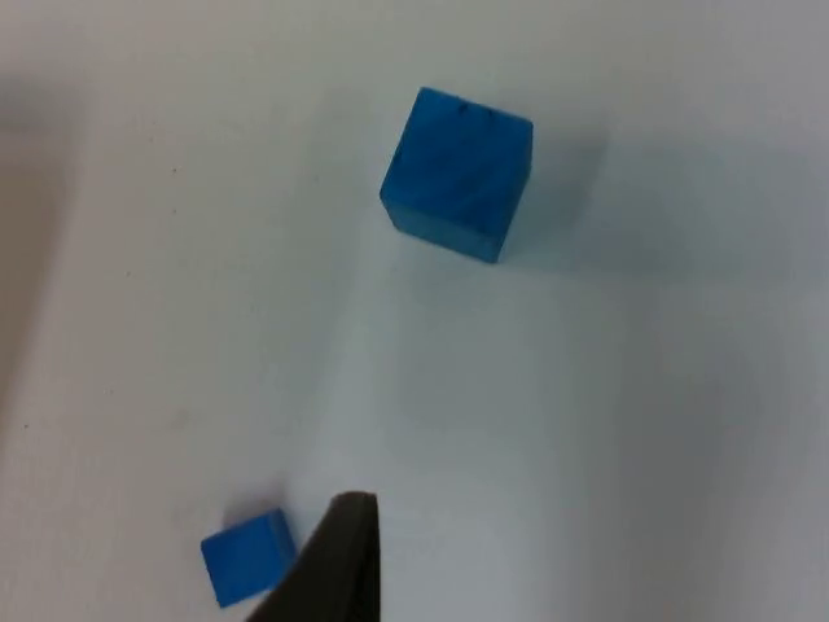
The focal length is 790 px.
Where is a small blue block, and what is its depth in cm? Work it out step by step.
Location: (459, 171)
Opposite edges: (433, 241), (482, 106)
Size in the image = √((482 - 433)² + (241 - 106)²) = 144 px
True size ≈ 6.1 cm
Distance = focal length × true size / size in the image = 790 × 6.1 / 144 = 33.5 cm
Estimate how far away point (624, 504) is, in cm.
33.0
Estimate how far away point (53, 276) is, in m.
0.38
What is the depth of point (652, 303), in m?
0.34
